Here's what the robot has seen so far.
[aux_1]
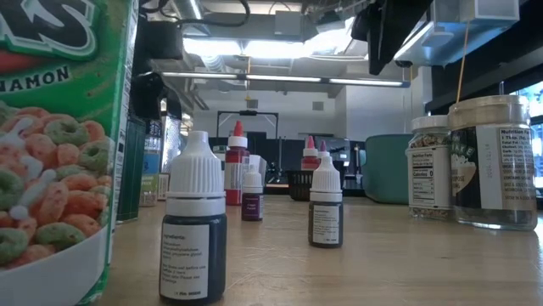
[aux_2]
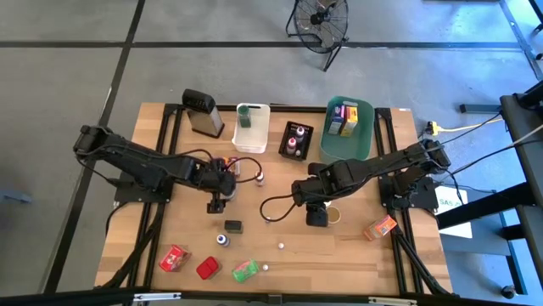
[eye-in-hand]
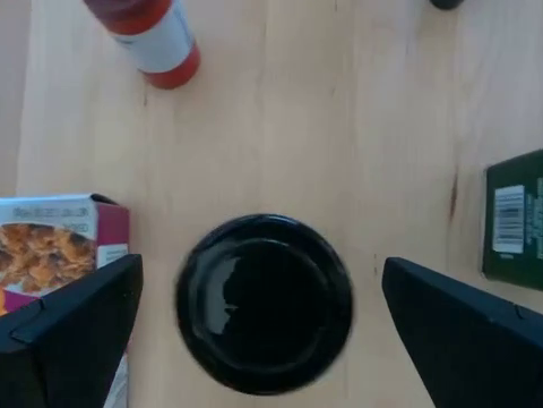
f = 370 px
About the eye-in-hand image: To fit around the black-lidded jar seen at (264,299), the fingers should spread 1.7 inches.
